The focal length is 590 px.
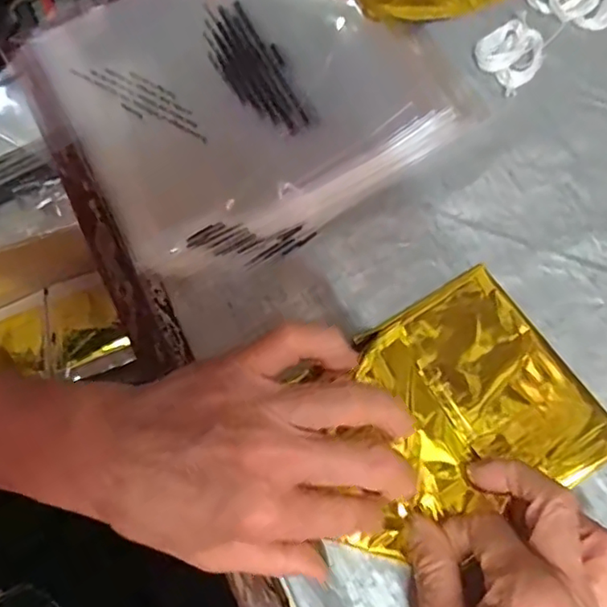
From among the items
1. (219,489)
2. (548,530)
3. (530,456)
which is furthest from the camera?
(530,456)

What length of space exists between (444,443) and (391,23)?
286mm

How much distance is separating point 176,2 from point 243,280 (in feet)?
0.72

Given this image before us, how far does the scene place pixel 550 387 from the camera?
1.137 feet

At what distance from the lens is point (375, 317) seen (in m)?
0.37

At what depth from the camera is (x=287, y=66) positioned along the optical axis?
1.330 feet

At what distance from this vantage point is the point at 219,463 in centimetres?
24.2

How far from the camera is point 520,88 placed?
409mm

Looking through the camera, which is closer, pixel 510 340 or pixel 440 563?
pixel 440 563

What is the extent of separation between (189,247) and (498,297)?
191 mm

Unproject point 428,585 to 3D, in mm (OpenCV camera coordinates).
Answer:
(59, 134, 284)

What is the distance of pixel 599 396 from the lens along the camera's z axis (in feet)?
1.14

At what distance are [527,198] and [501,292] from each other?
0.07 metres

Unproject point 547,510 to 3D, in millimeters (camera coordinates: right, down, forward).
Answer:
(115, 98, 285)

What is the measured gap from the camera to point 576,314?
1.187ft

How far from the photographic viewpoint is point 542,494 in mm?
291

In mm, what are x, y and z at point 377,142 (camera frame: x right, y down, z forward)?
(47, -102, 378)

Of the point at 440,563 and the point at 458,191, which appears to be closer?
the point at 440,563

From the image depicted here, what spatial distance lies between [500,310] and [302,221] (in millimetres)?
133

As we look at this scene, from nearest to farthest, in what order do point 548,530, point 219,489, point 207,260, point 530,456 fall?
point 219,489 < point 548,530 < point 530,456 < point 207,260

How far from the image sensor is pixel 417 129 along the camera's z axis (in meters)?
0.38

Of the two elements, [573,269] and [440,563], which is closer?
[440,563]

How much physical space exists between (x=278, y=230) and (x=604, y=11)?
0.28 metres
